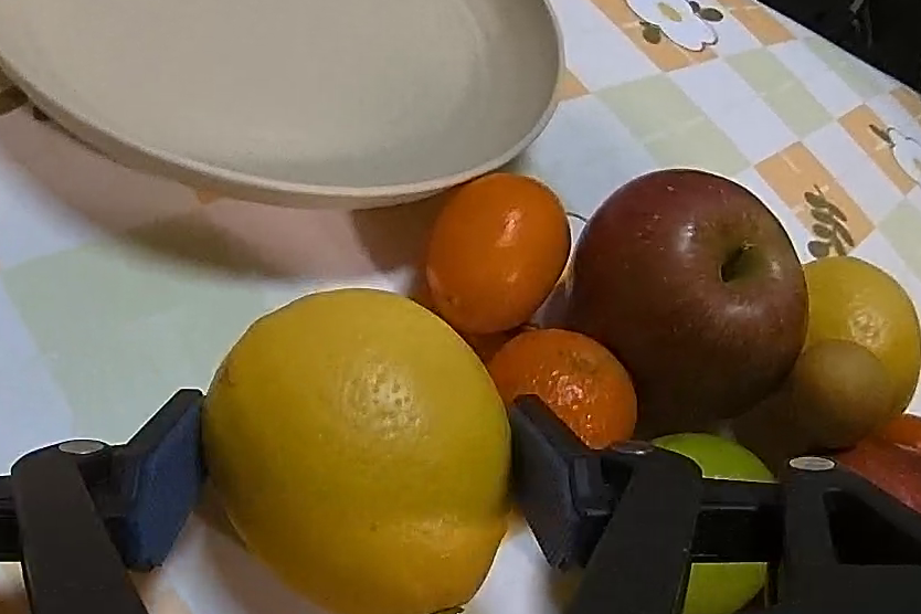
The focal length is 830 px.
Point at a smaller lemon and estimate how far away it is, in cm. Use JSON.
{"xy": [868, 320], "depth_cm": 19.8}
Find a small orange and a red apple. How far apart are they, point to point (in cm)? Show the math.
Small orange: at (498, 254), depth: about 19.4 cm
Red apple: at (691, 298), depth: about 17.9 cm
Difference in the image plane: about 4.5 cm
Depth difference = 19.4 - 17.9 = 1.5 cm
Total distance = sqrt(difference in the image plane^2 + depth difference^2) = sqrt(4.5^2 + 1.5^2) = 4.7 cm
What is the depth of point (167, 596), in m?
0.15
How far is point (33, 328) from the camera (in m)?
0.17
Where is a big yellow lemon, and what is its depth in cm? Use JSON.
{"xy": [366, 453], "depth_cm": 12.2}
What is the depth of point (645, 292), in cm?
18.3
